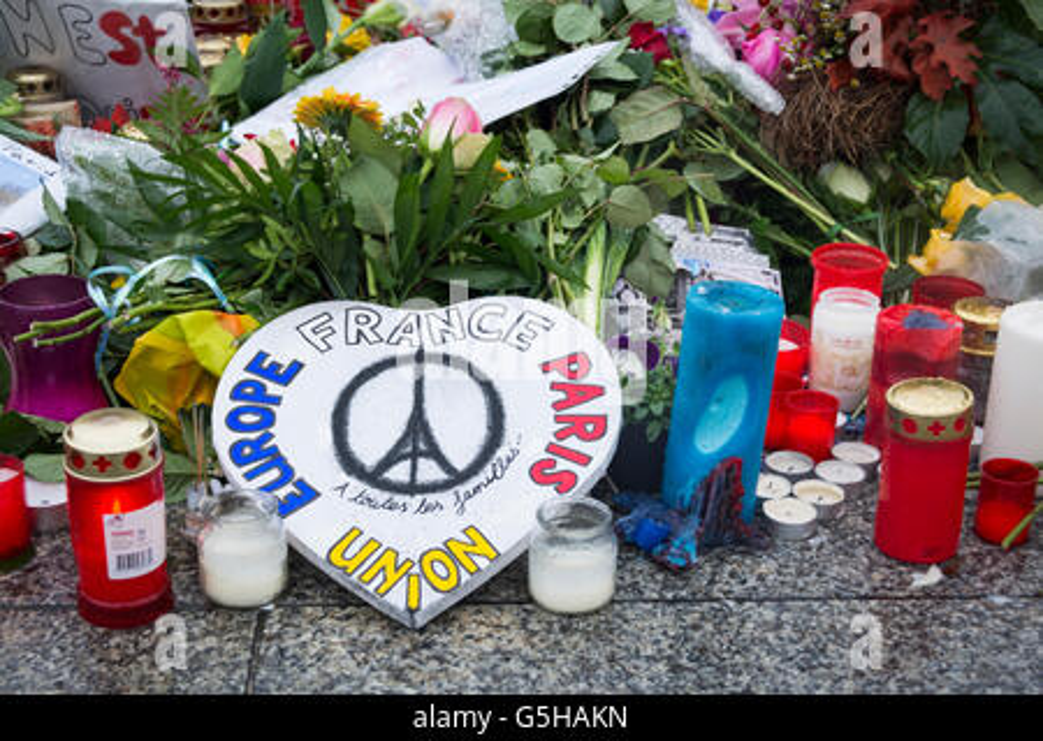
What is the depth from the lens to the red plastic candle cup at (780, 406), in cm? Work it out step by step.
Edge pixels: (790, 373), (771, 450)
Real size parallel to the image plane ≈ 14.6 cm
Size in the image = √((790 − 771)² + (450 − 373)²) = 79 px
Focal length ≈ 1200 px
Depth = focal length × real size / size in the image = 1200 × 14.6 / 79 = 221.8 cm
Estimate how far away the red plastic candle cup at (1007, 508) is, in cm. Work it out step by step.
Edge pixels: (1010, 458), (1010, 546)
Real size parallel to the image plane ≈ 14.3 cm
Size in the image = 546 − 458 = 88 px
Depth = focal length × real size / size in the image = 1200 × 14.3 / 88 = 195.0 cm
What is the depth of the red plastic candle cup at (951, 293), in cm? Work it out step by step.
Edge pixels: (913, 282), (982, 296)
Real size parallel to the image plane ≈ 13.9 cm
Size in the image = √((982 − 913)² + (296 − 282)²) = 70 px
Depth = focal length × real size / size in the image = 1200 × 13.9 / 70 = 238.3 cm
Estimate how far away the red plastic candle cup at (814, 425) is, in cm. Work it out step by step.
Edge pixels: (814, 389), (814, 461)
Real size parallel to the image plane ≈ 13.0 cm
Size in the image = 461 − 389 = 72 px
Depth = focal length × real size / size in the image = 1200 × 13.0 / 72 = 216.7 cm
